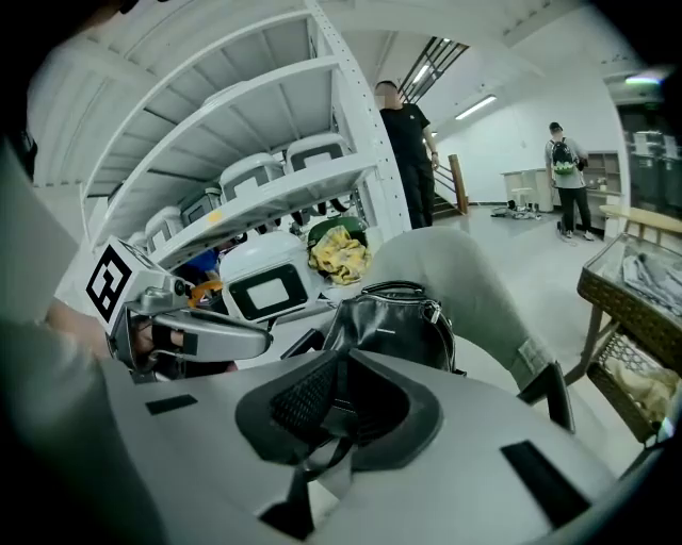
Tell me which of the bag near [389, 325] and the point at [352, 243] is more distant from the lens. point at [352, 243]
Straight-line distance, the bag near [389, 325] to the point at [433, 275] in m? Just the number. 0.165
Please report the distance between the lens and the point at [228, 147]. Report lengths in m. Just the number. 0.630
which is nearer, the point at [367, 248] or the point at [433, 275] point at [433, 275]
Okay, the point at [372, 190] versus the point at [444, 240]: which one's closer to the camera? point at [444, 240]
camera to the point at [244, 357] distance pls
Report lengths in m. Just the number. 0.121
